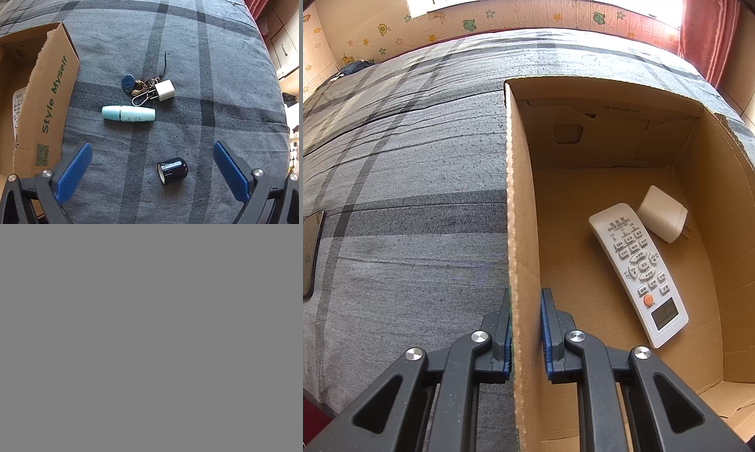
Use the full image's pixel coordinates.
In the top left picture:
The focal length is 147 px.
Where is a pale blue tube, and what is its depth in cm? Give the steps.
Position in the image: (128, 114)
Opposite edges: (101, 112), (155, 115)
Size in the image = sqrt((155 - 101)^2 + (115 - 112)^2) = 54 px
True size ≈ 8.8 cm
Depth = focal length * true size / size in the image = 147 * 8.8 / 54 = 24.0 cm
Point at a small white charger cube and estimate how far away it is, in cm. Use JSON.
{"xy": [165, 90], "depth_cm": 24.9}
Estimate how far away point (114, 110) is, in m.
0.228
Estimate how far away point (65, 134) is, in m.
0.221
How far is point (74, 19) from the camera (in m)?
0.327
